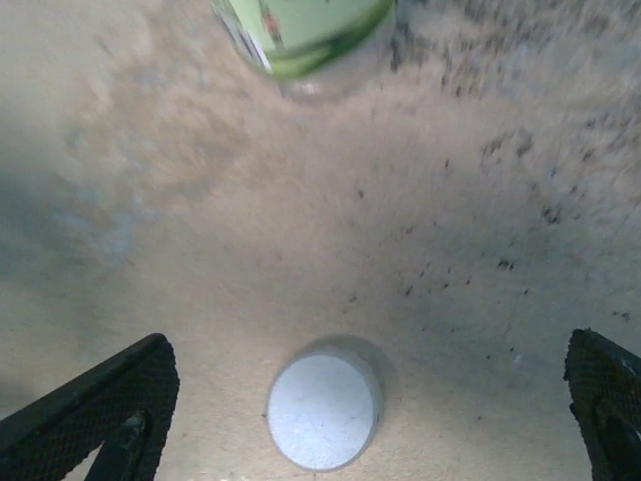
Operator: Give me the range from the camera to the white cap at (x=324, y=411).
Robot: 15.0 cm
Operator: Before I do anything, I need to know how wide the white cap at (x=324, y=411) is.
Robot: 3.7 cm
